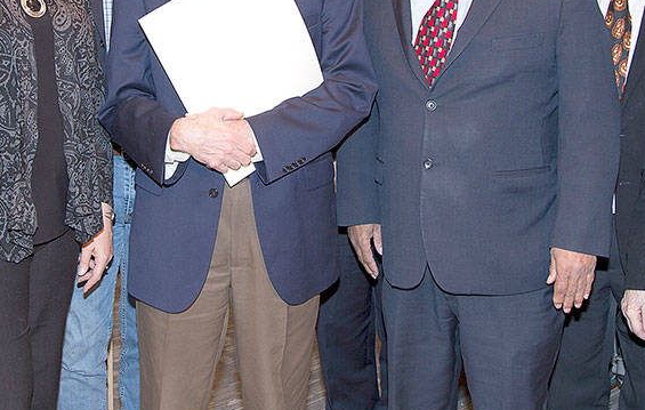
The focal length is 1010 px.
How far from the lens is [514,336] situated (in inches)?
95.6

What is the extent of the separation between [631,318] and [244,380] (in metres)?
0.96

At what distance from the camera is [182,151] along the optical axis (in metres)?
2.13

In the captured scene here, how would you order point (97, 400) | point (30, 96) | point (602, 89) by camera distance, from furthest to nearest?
point (97, 400) > point (602, 89) > point (30, 96)

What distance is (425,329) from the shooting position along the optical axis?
2.51 meters

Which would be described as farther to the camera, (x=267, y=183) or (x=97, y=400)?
(x=97, y=400)

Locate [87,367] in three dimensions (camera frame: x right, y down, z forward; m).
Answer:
(-0.66, 0.46, 2.85)

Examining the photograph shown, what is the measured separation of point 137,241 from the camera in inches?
90.0

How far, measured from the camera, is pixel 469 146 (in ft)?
7.70

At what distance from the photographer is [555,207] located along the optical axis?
2426mm

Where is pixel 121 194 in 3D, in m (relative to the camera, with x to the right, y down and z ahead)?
(-0.55, -0.03, 2.72)

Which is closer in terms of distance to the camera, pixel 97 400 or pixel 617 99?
pixel 617 99

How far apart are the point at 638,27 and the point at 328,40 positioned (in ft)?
3.42

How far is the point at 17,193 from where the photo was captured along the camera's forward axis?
6.44ft

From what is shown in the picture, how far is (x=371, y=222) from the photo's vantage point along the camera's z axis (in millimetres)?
2543

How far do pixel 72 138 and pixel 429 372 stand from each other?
3.40ft

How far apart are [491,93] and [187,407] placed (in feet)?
3.22

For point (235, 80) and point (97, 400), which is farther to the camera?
point (97, 400)

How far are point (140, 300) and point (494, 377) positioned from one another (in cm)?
83

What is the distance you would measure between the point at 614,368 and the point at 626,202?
1.87 metres

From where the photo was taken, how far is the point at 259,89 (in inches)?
86.5

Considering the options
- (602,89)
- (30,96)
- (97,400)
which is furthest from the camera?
(97,400)

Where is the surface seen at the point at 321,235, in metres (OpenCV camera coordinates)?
(-0.01, 0.07, 2.33)
